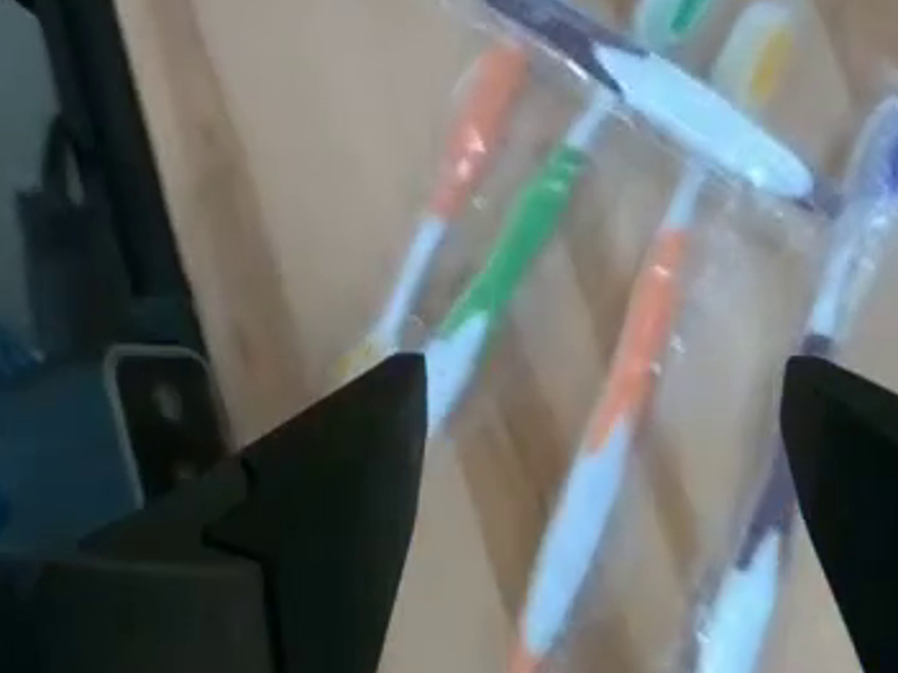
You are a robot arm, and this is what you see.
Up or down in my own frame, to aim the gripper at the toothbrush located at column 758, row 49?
up
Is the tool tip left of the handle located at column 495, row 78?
no
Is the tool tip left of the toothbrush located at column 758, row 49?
yes
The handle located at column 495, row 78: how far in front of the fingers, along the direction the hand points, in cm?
12.9 cm
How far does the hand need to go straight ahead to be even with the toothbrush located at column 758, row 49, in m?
0.135 m
